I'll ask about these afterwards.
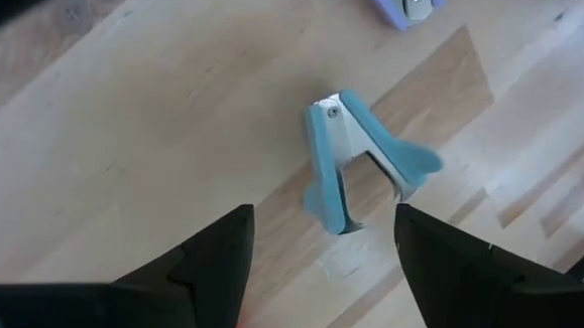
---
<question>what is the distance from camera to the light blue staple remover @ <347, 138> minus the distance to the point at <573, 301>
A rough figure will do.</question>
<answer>0.08m</answer>
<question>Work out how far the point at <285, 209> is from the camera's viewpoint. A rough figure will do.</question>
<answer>0.15m</answer>
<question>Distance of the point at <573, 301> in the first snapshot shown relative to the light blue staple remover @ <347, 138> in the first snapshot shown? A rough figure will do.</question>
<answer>0.09m</answer>
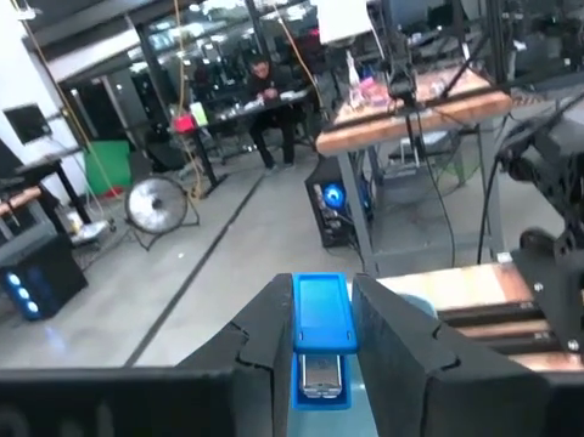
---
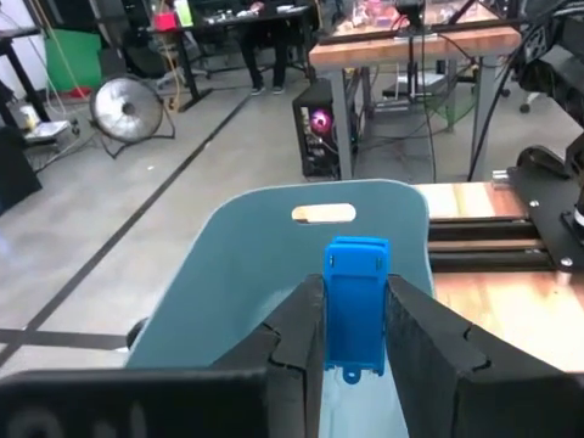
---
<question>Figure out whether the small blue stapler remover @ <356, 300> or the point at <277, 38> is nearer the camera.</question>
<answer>the small blue stapler remover @ <356, 300></answer>
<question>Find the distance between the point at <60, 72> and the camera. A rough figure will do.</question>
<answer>4.52m</answer>
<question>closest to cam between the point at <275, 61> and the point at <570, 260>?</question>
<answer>the point at <570, 260></answer>
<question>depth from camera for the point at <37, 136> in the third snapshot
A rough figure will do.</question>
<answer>3.53m</answer>
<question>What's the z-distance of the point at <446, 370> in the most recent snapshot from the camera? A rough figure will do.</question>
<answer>0.07m</answer>
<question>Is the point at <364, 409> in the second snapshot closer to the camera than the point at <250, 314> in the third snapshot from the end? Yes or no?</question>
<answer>no</answer>
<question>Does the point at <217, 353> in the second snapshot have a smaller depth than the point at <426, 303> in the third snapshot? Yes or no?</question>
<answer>yes</answer>
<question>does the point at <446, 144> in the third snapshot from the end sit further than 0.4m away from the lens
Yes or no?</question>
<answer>no</answer>
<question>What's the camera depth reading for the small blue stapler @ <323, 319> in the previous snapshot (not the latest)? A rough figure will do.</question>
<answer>0.10m</answer>
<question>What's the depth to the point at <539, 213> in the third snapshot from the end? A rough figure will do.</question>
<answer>0.22m</answer>
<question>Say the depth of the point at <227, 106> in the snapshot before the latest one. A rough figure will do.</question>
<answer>4.08m</answer>
